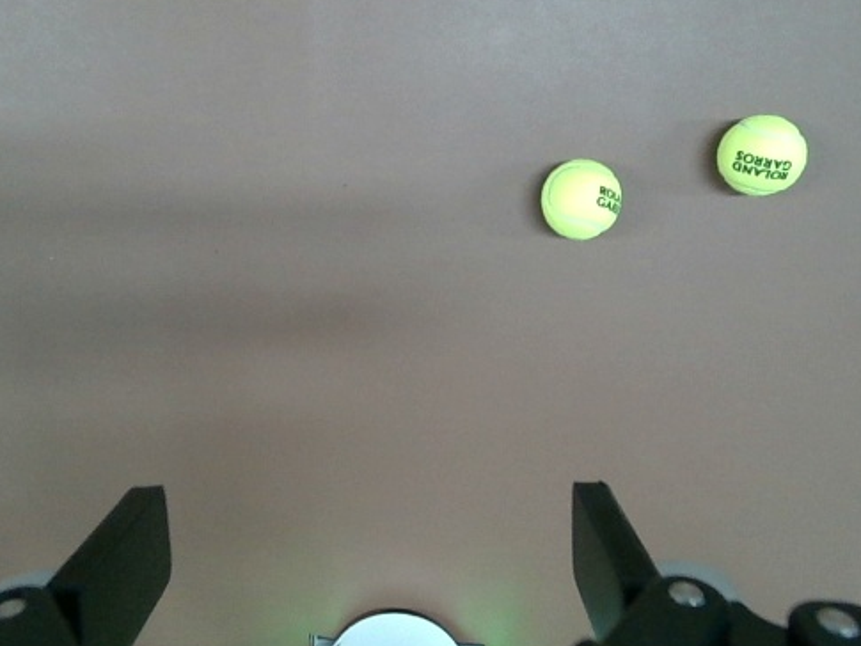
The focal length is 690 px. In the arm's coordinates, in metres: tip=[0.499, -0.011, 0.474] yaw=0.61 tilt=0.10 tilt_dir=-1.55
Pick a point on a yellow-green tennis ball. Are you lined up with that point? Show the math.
Yellow-green tennis ball: at (583, 189)
Going straight down, the gripper lands at: (427, 207)
Gap right in the picture ≈ 0.130 m
Gap up in the picture ≈ 0.022 m
Picture right, in the arm's axes = (cos(yaw), sin(yaw)) = (cos(0.61), sin(0.61)) = (0.820, 0.573)
Picture up, in the arm's axes = (-sin(yaw), cos(yaw)) = (-0.573, 0.820)
Move = gap right * picture right + gap up * picture up = 0.130 * (0.820, 0.573) + 0.022 * (-0.573, 0.820) = (0.094, 0.093) m
Goal = tip + move = (0.499, -0.011) + (0.094, 0.093) = (0.593, 0.082) m
Distance to move = sqrt(0.094^2 + 0.093^2) = 0.132 m
Lined up (within 0.02 m)? 0.132 >= 0.02, so no
